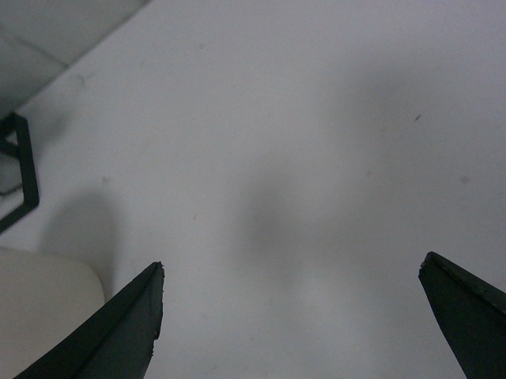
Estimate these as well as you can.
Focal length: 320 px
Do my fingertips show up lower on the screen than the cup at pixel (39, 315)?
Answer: No.
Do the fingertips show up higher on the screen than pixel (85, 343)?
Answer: Yes.
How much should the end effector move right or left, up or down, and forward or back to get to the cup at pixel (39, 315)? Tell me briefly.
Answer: Should be 13.3 cm left, 8.3 cm down and 4.5 cm forward.
